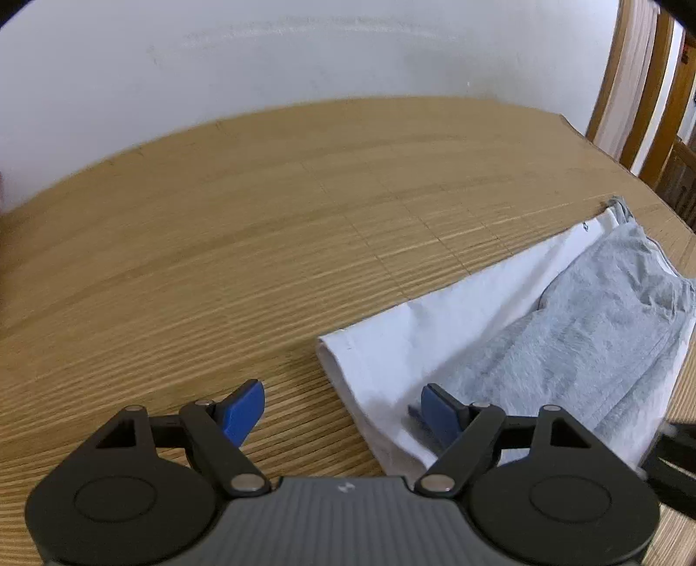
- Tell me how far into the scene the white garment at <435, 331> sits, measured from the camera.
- Around 212 millimeters
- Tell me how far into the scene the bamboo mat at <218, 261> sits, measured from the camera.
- Around 245 millimeters
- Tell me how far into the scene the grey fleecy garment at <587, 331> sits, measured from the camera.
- Around 214 millimeters
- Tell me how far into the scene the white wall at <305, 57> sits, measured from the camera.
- Around 408 millimeters
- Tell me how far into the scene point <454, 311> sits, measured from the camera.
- Around 223 millimeters
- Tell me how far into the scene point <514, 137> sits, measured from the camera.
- Around 472 millimeters
